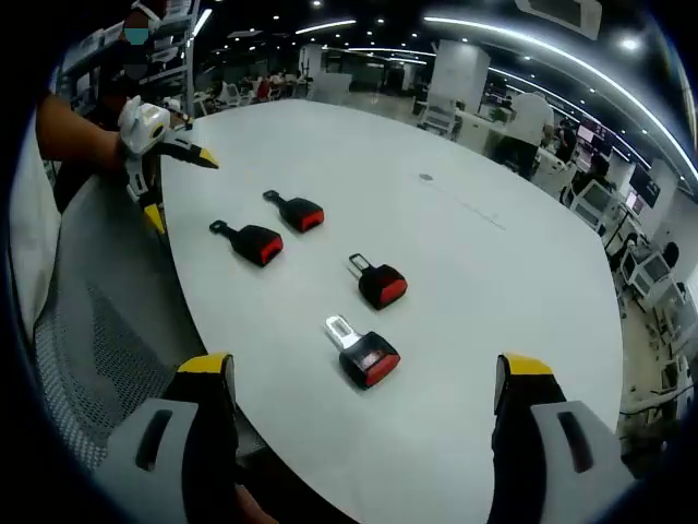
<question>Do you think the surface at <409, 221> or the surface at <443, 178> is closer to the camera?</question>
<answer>Closer: the surface at <409, 221></answer>
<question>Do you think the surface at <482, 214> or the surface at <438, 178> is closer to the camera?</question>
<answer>Closer: the surface at <482, 214></answer>
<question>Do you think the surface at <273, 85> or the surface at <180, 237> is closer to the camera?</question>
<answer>Closer: the surface at <180, 237></answer>
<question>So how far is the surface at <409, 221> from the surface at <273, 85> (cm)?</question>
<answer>Looks like 454.9 cm.</answer>
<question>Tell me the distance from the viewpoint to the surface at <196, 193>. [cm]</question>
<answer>Maybe 41.1 cm.</answer>
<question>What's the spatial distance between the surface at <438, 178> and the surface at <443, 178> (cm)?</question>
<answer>The distance is about 2.1 cm.</answer>
